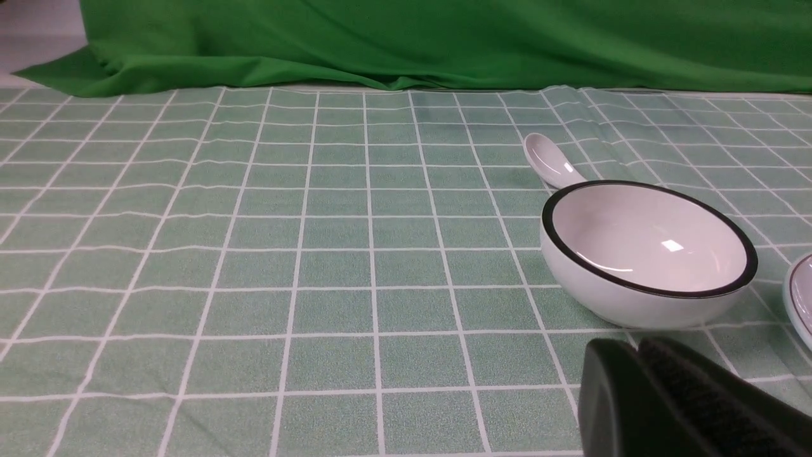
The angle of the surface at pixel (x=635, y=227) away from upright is 39 degrees.
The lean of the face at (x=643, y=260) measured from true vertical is 64 degrees.
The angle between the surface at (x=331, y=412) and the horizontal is 0 degrees.
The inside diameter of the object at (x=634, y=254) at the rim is 10.4 cm.
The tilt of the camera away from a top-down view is 55 degrees.
